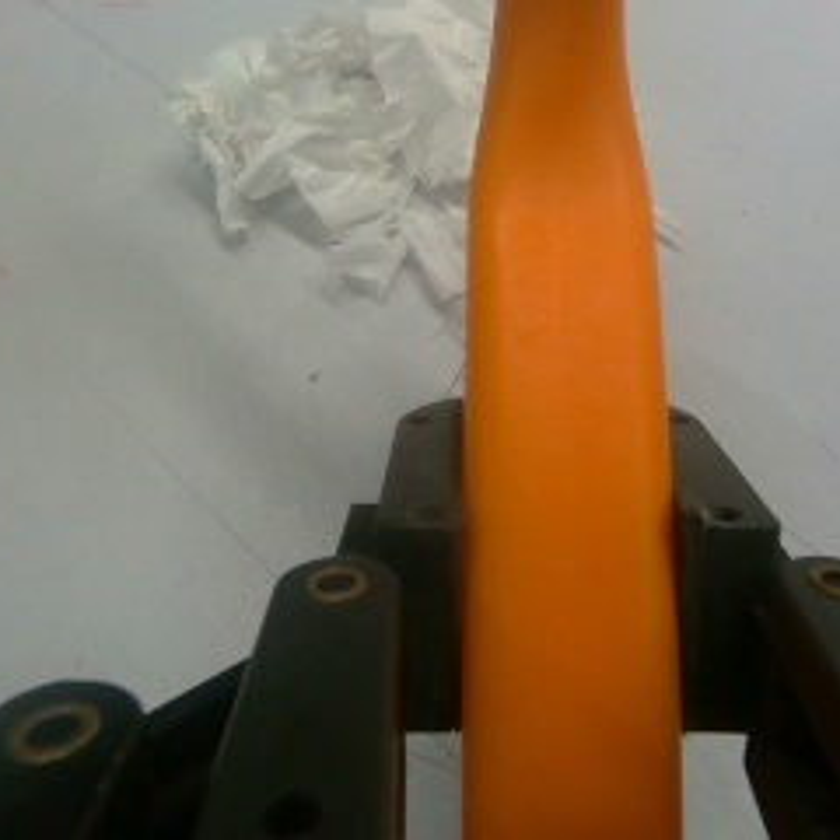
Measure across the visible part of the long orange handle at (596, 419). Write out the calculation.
Physical size ≈ 2.2 cm
Endpoints: (468, 422), (667, 418)
Apparent size = √((667 − 468)² + (422 − 418)²) = 199 px
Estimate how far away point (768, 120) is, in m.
0.261
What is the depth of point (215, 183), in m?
0.232
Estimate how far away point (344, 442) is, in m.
0.203
